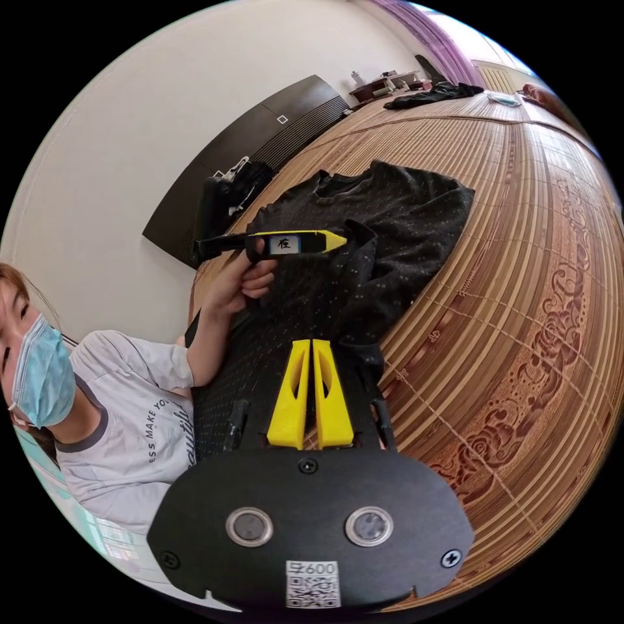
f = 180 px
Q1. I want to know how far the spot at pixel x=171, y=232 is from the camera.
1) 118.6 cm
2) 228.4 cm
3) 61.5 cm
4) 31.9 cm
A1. 1

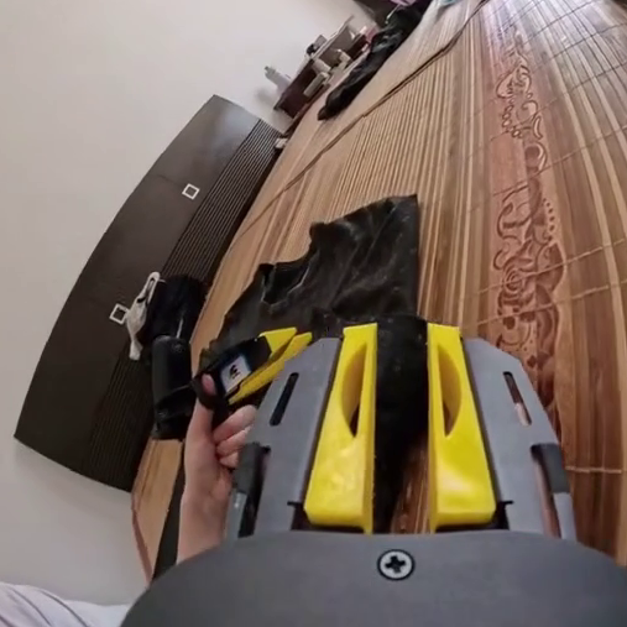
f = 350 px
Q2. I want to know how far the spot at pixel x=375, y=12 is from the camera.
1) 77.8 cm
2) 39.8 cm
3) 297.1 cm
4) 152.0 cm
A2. 3

